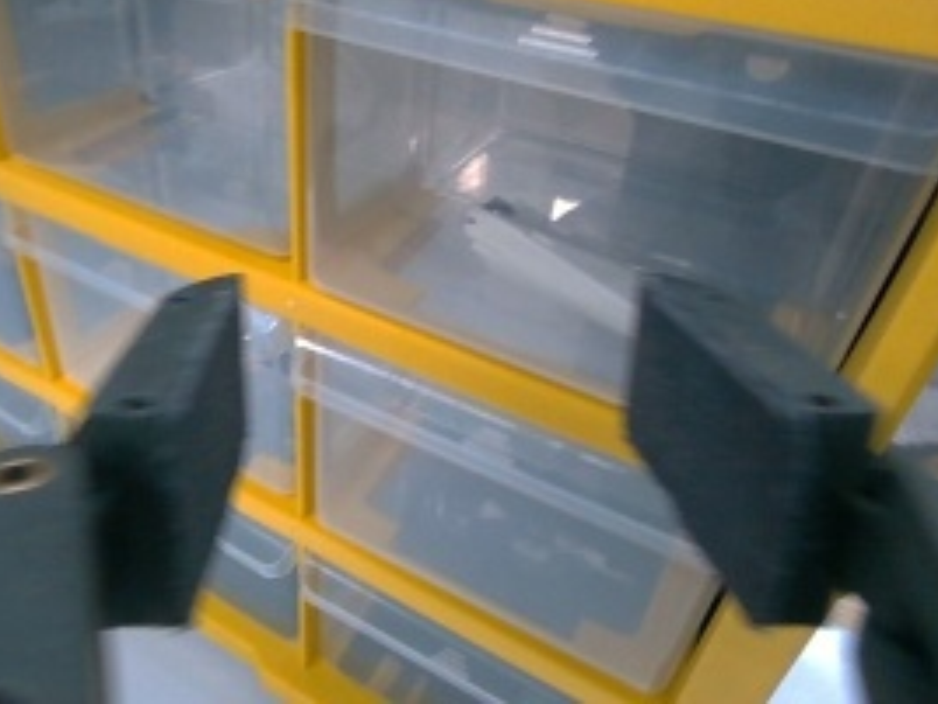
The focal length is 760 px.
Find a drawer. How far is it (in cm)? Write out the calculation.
Location: (530, 523)
Endpoints: (315, 418), (703, 612)
Size in the image = √((703 − 315)² + (612 − 418)²) = 434 px
Real size ≈ 11.2 cm
Distance from the camera = focal length × real size / size in the image = 760 × 11.2 / 434 = 19.6 cm
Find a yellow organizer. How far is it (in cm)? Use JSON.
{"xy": [134, 78], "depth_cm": 19.7}
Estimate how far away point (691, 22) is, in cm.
11.4
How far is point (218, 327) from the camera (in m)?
0.10
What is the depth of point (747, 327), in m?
0.09
